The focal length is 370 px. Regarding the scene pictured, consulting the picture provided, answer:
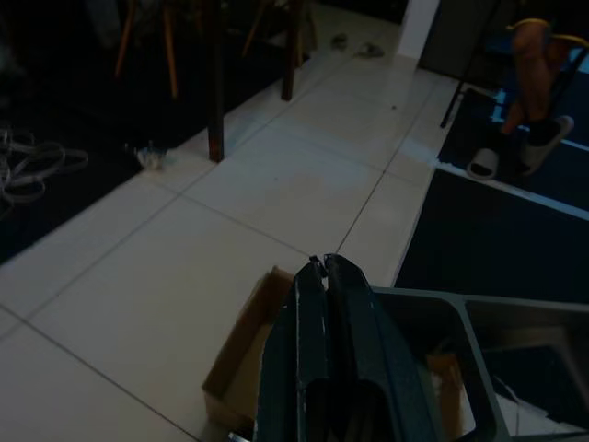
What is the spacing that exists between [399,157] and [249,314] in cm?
94.5

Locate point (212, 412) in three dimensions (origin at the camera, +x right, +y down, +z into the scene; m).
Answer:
(-0.154, 0.363, 0.697)

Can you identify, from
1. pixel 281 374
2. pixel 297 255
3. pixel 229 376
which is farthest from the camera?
pixel 297 255

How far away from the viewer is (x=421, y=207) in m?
1.24

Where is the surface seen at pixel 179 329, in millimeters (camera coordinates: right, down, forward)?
(-267, 255, 861)

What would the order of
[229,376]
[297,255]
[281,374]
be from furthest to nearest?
[297,255] → [229,376] → [281,374]

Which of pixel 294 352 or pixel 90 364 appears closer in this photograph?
pixel 294 352

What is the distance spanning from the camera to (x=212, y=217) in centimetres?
110.5

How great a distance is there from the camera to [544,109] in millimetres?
1299

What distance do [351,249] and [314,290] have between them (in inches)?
39.61

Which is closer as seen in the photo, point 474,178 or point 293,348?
point 293,348

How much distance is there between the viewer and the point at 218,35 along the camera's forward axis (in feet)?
3.35

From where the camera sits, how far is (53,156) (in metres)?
1.21

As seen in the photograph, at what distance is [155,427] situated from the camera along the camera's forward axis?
0.73m

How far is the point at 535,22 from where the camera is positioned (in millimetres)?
1156

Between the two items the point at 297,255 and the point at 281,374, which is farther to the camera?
the point at 297,255

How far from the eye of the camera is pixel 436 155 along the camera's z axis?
1464 millimetres

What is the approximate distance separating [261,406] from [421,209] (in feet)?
4.07

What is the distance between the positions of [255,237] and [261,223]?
0.190ft

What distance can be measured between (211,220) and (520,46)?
1.11 metres

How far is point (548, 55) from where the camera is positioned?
124.6 centimetres

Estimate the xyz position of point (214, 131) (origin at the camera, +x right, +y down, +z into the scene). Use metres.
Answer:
(-0.256, -0.279, 1.197)

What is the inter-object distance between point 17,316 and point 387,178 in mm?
1132
